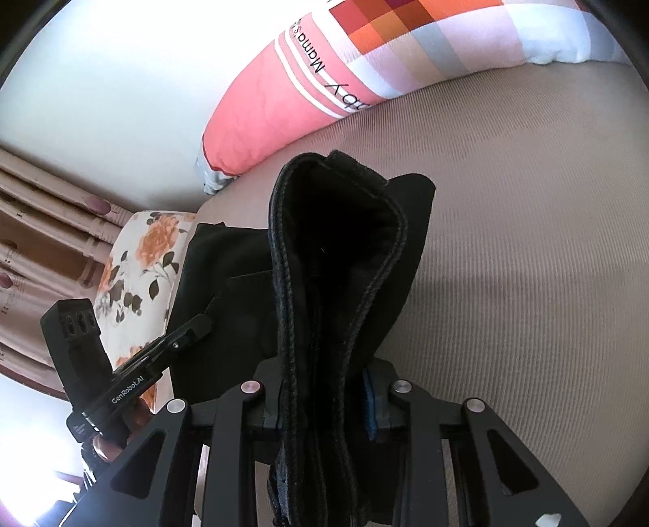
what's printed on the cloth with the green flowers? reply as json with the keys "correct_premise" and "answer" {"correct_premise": false, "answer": "the flowers are orange or peach, not green; only the leaves are greenish"}
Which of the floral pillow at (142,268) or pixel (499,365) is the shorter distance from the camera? Pixel (499,365).
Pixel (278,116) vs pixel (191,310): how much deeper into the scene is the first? Approximately 0.133 m.
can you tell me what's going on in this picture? a black gripper is holding a folded piece of dark fabric over a tan ribbed surface, with a pink and checked cushion and a floral cushion nearby and curtains off to the left.
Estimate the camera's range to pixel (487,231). Approximately 0.157 m.
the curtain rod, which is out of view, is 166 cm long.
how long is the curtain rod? the curtain rod is 166 cm long.
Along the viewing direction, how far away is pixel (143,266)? Approximately 0.644 m.
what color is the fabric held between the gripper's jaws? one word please black
